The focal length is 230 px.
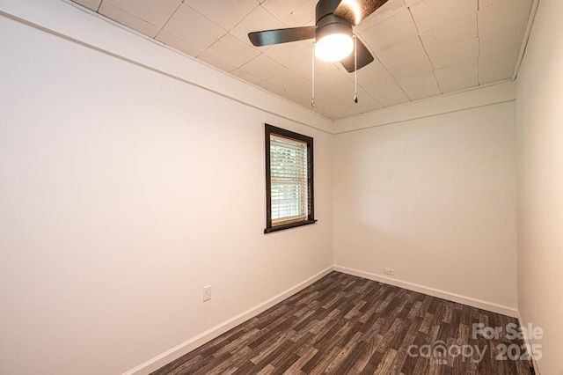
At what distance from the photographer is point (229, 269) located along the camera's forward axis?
2.37m

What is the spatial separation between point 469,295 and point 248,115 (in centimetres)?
337

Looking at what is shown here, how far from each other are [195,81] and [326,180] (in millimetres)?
2492

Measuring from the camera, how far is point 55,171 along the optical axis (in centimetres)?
143

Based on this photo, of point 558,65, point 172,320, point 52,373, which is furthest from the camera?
point 172,320

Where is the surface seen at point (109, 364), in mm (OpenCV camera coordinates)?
(-1196, 1232, 1606)

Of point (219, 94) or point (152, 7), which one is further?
point (219, 94)

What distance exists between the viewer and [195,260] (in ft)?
6.88

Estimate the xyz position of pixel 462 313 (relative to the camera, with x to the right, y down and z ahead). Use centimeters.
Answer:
(202, 141, 259)

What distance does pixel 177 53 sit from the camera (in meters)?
1.97

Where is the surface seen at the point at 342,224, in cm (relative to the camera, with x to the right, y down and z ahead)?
(103, 63, 390)

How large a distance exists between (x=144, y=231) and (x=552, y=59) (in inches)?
110

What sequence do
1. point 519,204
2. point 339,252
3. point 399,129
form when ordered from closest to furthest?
point 519,204 < point 399,129 < point 339,252

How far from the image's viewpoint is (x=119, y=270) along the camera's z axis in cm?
167

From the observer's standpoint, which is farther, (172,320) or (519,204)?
(519,204)

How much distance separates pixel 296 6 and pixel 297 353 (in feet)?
8.68

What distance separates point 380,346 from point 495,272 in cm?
171

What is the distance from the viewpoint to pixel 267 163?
2783 mm

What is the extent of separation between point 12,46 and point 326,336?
3101mm

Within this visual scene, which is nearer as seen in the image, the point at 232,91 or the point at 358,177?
the point at 232,91

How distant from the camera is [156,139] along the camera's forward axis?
187 cm

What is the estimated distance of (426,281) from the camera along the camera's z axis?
309 cm

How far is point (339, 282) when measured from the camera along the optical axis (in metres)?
3.49
